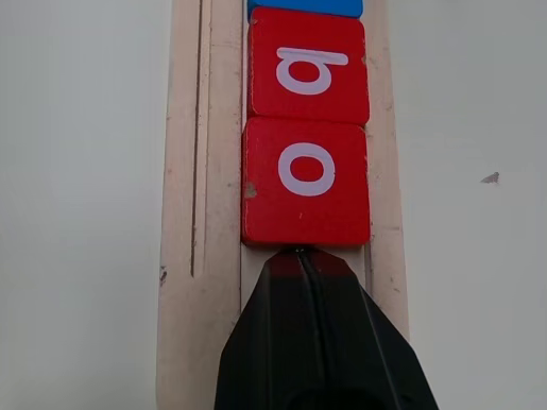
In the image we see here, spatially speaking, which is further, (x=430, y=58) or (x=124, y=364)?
(x=430, y=58)

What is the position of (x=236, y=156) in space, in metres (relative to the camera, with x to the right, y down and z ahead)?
(-0.009, -0.012, 0.106)

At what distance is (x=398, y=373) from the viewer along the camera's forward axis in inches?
2.48

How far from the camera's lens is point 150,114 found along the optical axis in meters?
0.109

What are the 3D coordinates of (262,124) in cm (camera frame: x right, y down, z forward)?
(-0.3, -2.0, 10.4)

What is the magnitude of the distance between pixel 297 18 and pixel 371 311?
0.079 meters

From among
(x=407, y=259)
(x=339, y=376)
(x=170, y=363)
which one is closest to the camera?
(x=339, y=376)

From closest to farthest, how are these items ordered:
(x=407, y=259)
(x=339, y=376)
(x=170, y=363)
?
(x=339, y=376), (x=170, y=363), (x=407, y=259)

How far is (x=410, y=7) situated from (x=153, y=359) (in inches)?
5.03

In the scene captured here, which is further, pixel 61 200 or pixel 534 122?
pixel 534 122

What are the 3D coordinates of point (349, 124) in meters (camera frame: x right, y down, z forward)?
(0.020, -0.020, 0.109)

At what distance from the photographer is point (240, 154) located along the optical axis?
0.106 meters

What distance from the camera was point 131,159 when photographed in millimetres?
106

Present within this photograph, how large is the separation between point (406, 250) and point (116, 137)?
0.083 meters

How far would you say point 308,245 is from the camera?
0.101 meters

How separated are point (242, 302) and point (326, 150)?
43 millimetres

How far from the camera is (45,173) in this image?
101 mm

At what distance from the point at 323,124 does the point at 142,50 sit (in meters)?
0.053

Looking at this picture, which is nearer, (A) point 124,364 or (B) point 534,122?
(A) point 124,364

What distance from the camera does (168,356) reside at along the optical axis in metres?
0.092

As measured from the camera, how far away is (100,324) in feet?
0.314

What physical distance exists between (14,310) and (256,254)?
0.190ft

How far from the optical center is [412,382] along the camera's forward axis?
0.063 m
